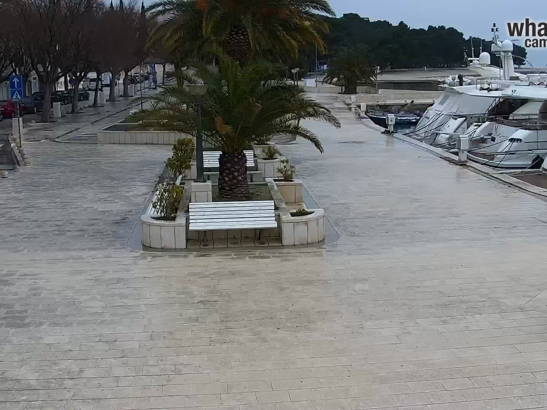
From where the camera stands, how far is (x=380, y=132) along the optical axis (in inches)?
1290

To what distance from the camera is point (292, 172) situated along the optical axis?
15843 mm

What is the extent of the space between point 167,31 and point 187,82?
10.7 m

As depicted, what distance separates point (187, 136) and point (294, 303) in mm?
18013

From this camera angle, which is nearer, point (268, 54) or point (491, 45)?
point (268, 54)

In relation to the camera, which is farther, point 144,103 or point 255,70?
point 144,103

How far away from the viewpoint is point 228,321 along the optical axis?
8275 mm

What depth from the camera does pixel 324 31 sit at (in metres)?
24.7

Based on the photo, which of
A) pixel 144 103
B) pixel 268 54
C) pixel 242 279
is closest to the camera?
pixel 242 279

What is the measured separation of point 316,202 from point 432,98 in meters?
47.9

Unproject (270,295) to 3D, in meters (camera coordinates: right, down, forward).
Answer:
(-0.04, 1.14, 9.26)

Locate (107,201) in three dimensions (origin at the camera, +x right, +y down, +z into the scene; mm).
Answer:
(-3677, -72, 16034)

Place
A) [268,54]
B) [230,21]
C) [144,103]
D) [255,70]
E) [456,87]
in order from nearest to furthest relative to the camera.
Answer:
[255,70]
[230,21]
[268,54]
[456,87]
[144,103]

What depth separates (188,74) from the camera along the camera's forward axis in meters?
15.4

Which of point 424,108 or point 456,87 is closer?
point 456,87

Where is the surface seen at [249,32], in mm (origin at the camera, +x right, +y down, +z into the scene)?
(-649, -4644, 19599)

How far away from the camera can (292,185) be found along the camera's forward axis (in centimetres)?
1521

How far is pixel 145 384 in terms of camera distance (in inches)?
260

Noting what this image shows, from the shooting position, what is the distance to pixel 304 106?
13104mm

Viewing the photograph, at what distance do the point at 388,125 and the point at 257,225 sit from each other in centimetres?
2056

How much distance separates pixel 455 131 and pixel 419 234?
79.9 feet

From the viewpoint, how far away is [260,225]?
38.3ft

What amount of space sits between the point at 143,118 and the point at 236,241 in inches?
119
